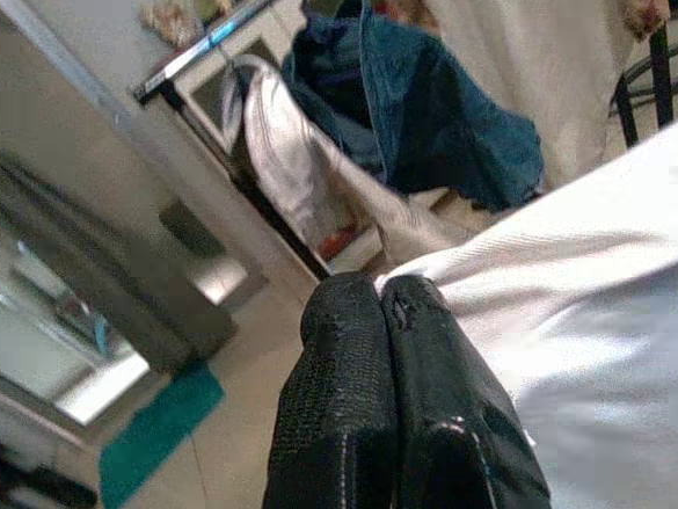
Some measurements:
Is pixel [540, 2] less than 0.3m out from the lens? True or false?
False
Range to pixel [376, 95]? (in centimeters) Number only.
61.3
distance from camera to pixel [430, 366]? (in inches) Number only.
2.5
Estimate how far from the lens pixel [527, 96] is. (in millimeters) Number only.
810
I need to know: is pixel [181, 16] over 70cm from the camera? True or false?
True
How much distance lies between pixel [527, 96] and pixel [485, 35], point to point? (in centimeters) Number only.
12.8
